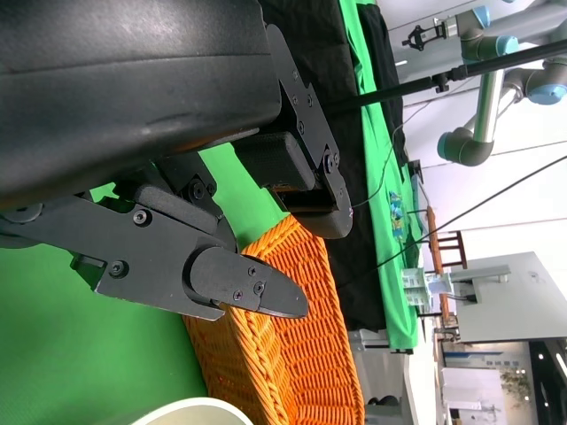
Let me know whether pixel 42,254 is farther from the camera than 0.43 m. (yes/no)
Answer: no
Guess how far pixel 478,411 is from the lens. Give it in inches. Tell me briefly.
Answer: Along the camera's viewing axis, pixel 478,411 is 215.5 in out.
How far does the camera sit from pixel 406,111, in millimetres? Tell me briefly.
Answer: Relative to the camera, pixel 406,111 sits at a depth of 1794 mm.
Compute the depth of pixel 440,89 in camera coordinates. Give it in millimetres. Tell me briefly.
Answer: Along the camera's viewing axis, pixel 440,89 is 680 mm out.
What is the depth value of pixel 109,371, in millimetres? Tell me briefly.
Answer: The estimated depth of pixel 109,371 from the camera is 232 mm.
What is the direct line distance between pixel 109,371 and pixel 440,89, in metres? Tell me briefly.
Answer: The distance separating pixel 109,371 and pixel 440,89 is roughly 0.708 m.
